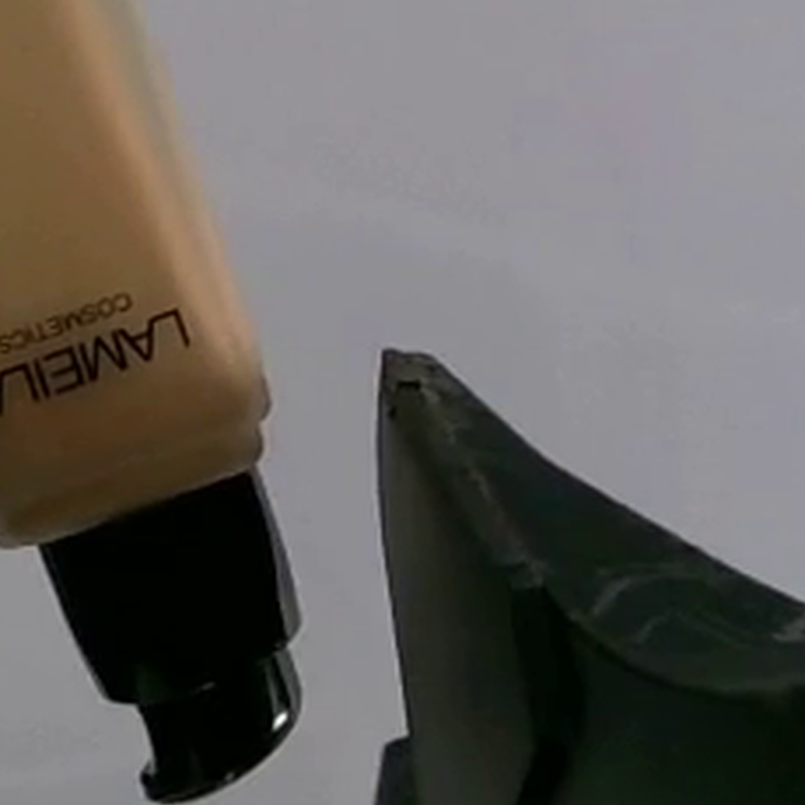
To turn away from the tan bottle seen at <71, 330>, should the wrist camera pan right or left? right
Suppose the wrist-camera picture is spun 180 degrees. Of the dark cap seen at <180, 610> or the tan bottle seen at <71, 330>, which ends up closer to the image's top? the dark cap
